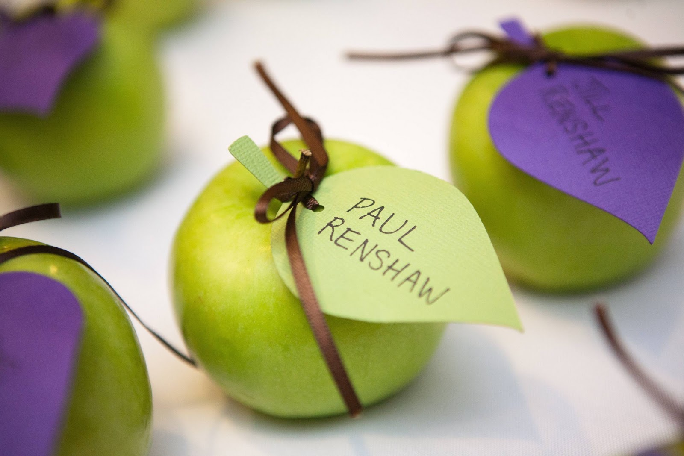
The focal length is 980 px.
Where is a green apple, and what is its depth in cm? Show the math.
Location: (270, 314)
Opposite edges: (188, 212), (367, 404)
Apparent size = √((367 - 188)² + (404 - 212)²) = 262 px
Physical size ≈ 7.6 cm
Depth = focal length · physical size / apparent size = 980 · 7.6 / 262 = 28.4 cm
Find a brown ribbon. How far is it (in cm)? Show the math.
Location: (296, 259)
Opposite edges: (260, 62), (350, 415)
Apparent size = √((350 - 260)² + (415 - 62)²) = 364 px
Physical size ≈ 10.3 cm
Depth = focal length · physical size / apparent size = 980 · 10.3 / 364 = 27.7 cm
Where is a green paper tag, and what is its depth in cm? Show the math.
Location: (397, 251)
Opposite edges: (274, 222), (508, 288)
Apparent size = √((508 - 274)² + (288 - 222)²) = 243 px
Physical size ≈ 6.5 cm
Depth = focal length · physical size / apparent size = 980 · 6.5 / 243 = 26.2 cm
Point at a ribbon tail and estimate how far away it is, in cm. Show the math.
Location: (318, 318)
Opposite edges: (289, 211), (353, 416)
Apparent size = √((353 - 289)² + (416 - 211)²) = 215 px
Physical size ≈ 5.6 cm
Depth = focal length · physical size / apparent size = 980 · 5.6 / 215 = 25.5 cm
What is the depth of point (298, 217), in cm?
28.1
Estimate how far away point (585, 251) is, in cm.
33.1
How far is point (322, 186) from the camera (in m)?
0.293
